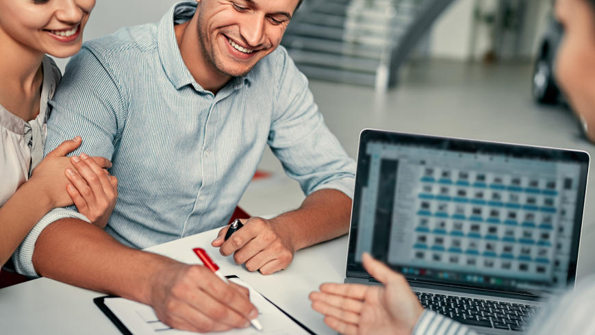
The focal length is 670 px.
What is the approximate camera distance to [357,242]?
1.20m

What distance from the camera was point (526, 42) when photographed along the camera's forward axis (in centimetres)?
1536

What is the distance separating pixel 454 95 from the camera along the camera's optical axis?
8.44 m

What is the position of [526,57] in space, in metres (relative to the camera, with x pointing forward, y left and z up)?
(15.49, -5.36, 2.57)

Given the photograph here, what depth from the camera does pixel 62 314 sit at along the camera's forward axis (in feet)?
3.58

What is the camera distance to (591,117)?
2.32ft

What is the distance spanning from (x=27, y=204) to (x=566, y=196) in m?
0.96

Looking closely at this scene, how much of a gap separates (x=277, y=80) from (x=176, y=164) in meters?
0.38

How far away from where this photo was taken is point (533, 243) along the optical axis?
1168mm

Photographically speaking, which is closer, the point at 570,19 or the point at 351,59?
the point at 570,19

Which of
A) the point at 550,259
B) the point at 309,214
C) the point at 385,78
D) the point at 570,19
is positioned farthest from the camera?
the point at 385,78

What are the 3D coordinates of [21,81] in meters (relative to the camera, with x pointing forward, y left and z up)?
(1.40, 0.57, 0.18)

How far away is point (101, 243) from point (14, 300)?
0.17 meters

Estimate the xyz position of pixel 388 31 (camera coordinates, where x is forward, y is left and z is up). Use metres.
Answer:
(8.76, -1.20, 1.80)

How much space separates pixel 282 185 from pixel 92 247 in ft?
9.57

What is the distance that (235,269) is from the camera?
1339mm

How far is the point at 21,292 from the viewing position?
116cm

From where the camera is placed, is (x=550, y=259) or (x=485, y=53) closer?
(x=550, y=259)

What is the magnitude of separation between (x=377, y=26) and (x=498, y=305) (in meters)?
8.76

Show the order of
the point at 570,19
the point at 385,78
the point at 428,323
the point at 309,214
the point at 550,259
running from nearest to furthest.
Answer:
the point at 570,19 < the point at 428,323 < the point at 550,259 < the point at 309,214 < the point at 385,78

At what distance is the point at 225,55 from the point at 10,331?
0.84 metres

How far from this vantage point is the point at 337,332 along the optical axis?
1.09 m

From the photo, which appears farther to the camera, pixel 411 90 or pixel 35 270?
pixel 411 90
